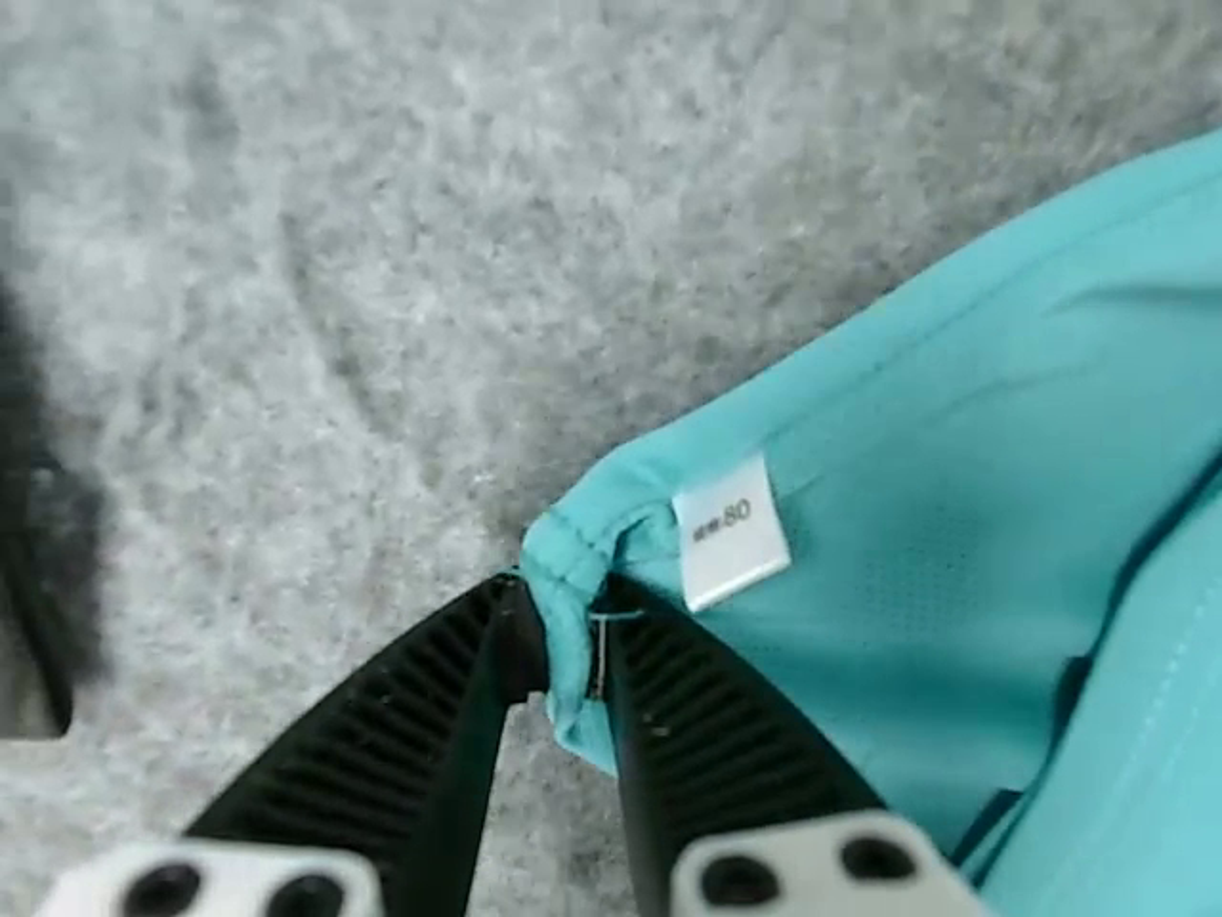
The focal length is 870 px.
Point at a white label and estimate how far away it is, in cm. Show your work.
Location: (732, 528)
Edge pixels: (711, 480), (740, 588)
Size in the image = sqrt((740 - 711)^2 + (588 - 480)^2) = 112 px
True size: about 1.4 cm
Distance = focal length * true size / size in the image = 870 * 1.4 / 112 = 10.9 cm
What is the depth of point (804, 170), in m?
0.095
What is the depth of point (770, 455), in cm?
11.1
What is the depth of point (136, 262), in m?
0.098
